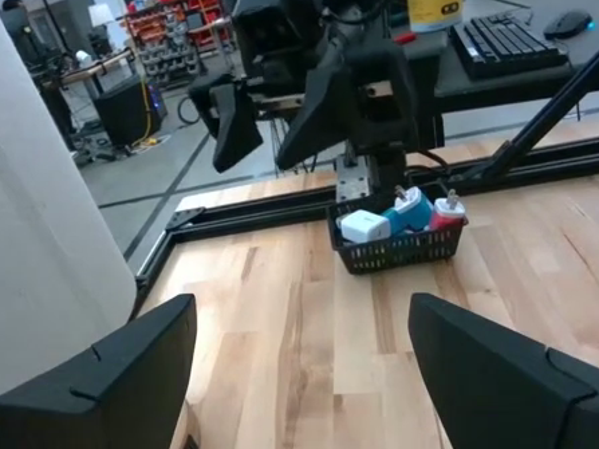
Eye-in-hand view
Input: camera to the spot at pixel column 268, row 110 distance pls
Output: approximately 0.360 m
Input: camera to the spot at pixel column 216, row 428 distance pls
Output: approximately 0.398 m
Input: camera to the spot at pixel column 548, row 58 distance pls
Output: approximately 0.811 m
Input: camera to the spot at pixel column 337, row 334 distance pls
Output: approximately 0.467 m
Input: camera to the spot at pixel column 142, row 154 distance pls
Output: approximately 4.376 m
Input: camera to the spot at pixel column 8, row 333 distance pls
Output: approximately 0.218 m
